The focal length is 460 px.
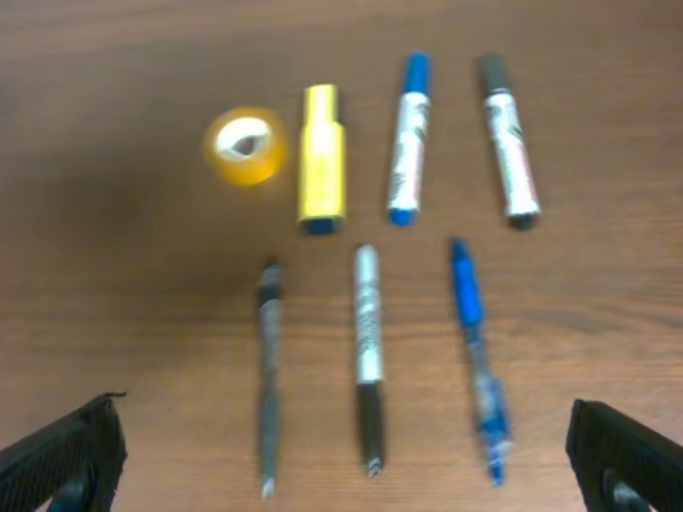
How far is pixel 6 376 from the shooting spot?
12.27 inches

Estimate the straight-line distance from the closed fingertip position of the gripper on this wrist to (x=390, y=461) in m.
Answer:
0.19

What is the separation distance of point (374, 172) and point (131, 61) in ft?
0.81

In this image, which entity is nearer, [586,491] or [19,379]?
[586,491]

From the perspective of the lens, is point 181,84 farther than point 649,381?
Yes

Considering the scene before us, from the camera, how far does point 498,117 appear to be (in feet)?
1.04

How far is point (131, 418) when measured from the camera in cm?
29.0

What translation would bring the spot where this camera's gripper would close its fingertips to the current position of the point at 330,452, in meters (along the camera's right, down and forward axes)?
(-0.008, 0.079, 0.172)

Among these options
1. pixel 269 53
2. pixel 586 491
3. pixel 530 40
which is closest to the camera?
pixel 586 491

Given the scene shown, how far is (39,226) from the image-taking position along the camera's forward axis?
0.35 meters

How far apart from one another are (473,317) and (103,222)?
0.897ft

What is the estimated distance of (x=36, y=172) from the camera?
0.37 meters

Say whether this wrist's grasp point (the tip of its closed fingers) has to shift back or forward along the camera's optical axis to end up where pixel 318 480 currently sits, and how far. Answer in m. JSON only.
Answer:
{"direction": "forward", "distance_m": 0.168}

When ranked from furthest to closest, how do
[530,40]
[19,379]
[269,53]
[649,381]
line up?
[269,53] → [530,40] → [19,379] → [649,381]

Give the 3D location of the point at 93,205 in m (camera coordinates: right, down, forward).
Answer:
(-0.189, -0.038, 0.353)

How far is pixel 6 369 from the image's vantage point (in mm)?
313

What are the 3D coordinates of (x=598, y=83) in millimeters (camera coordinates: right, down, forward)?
(189, -127, 333)

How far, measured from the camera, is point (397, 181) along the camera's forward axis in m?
0.31

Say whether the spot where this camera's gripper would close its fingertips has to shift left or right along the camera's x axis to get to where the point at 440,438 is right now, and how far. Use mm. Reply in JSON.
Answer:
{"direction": "right", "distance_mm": 55}

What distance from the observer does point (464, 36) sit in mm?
365

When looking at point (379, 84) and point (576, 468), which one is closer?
point (576, 468)

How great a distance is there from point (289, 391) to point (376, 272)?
93 millimetres

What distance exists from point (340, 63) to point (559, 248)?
22.1 centimetres

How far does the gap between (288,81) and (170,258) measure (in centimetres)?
16.8

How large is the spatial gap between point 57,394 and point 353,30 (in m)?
0.35

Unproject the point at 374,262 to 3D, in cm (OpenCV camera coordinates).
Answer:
(2.2, 0.4, 30.5)

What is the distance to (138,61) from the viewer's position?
0.40m
